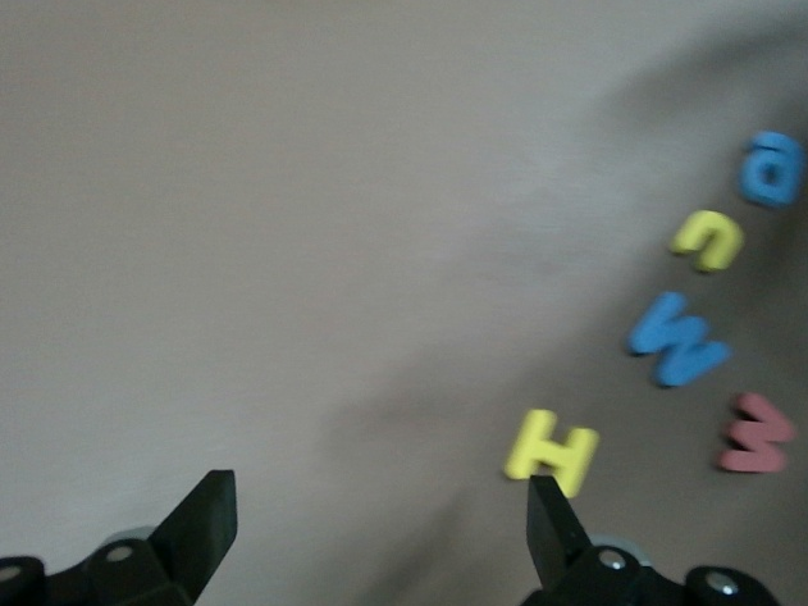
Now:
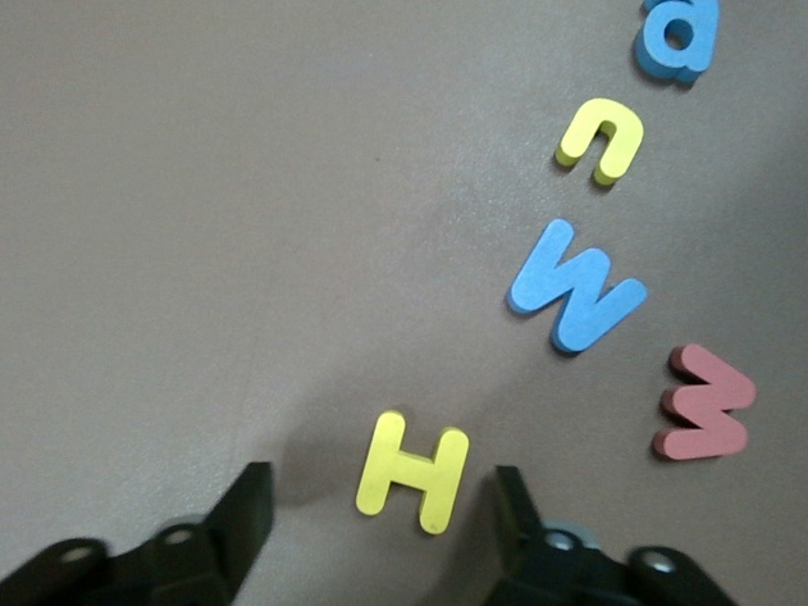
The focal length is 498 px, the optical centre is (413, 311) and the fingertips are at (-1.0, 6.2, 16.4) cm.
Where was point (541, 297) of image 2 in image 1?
[653, 345]
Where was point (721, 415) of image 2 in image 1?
[768, 444]
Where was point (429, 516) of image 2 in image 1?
[563, 485]
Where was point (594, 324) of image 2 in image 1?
[689, 369]
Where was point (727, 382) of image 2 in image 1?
[775, 422]
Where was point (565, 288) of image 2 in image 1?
[672, 342]
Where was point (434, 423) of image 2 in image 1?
[568, 422]
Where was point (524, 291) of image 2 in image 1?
[641, 339]
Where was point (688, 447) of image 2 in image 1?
[740, 463]
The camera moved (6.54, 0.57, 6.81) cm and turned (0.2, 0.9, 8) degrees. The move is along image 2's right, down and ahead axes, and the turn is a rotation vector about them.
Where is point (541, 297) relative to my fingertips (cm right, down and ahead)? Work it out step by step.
Match in image 1: (653, 345)
Lens distortion: small
Corrected for the turn = (653, 345) rotated by (-0.2, -0.9, -8) degrees = (646, 314)
Disparity in x = 646 − 541 = 105 px
Pixels from centre = 646 − 413 = 233 px
Depth = (focal length × move right − pixels from centre × move ahead) ÷ disparity = (498 × 6.54 − 233 × 6.81) ÷ 105 = (3256.92 − 1586.73) ÷ 105 = 1670.19 ÷ 105 = 15.9 cm
Right of the camera = (x − centre x) × depth ÷ focal length = (541 − 413) × 15.9 ÷ 498 = 4.1 cm
Down from the camera = (y − centre y) × depth ÷ focal length = (297 − 311) × 15.9 ÷ 498 = -0.4 cm
Offset = (right, down, depth) − fingertips = (4.1, -0.4, 15.9) − (-1.0, 6.2, 16.4) = (5.1, -6.6, -0.5) cm
Between the fingers? no
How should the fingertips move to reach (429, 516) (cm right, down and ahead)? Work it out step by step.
Match in image 1: (563, 485)
Lens distortion: small
Corrected for the turn = (563, 485) rotated by (-0.2, -0.9, -8) degrees = (577, 464)
Disparity in x = 577 − 429 = 148 px
Pixels from centre = 577 − 413 = 164 px
Depth = (focal length × move right − pixels from centre × move ahead) ÷ disparity = (498 × 6.54 − 164 × 6.81) ÷ 148 = (3256.92 − 1116.84) ÷ 148 = 2140.08 ÷ 148 = 14.5 cm
Right of the camera = (x − centre x) × depth ÷ focal length = (429 − 413) × 14.5 ÷ 498 = 0.5 cm
Down from the camera = (y − centre y) × depth ÷ focal length = (516 − 311) × 14.5 ÷ 498 = 6.0 cm
Offset = (right, down, depth) − fingertips = (0.5, 6.0, 14.5) − (-1.0, 6.2, 16.4) = (1.5, -0.2, -1.9) cm
Between the fingers? yes
